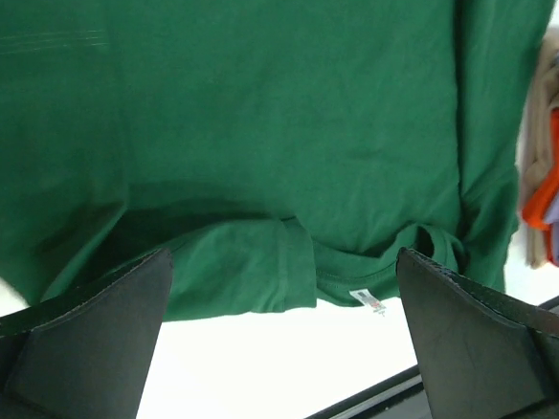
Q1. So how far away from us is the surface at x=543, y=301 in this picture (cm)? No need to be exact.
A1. 47 centimetres.

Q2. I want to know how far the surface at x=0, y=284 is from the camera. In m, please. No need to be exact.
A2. 0.21 metres.

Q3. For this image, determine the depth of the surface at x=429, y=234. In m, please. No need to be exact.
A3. 0.34 metres.

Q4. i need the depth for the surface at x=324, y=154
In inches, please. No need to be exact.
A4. 11 inches.

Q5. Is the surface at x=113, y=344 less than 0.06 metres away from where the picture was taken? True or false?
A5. False.

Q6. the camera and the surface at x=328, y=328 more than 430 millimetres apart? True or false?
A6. False.

